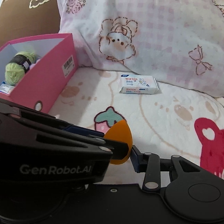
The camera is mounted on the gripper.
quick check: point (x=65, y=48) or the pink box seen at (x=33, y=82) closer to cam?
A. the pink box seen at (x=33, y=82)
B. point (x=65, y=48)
A

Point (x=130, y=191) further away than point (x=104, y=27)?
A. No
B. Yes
A

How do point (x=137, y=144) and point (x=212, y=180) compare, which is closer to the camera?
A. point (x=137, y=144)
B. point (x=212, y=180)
B

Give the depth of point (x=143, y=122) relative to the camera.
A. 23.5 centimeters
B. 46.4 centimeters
A

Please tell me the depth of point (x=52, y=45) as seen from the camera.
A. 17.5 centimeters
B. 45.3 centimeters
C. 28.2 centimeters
C

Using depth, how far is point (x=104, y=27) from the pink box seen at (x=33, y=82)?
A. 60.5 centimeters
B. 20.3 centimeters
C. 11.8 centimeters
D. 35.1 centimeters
B

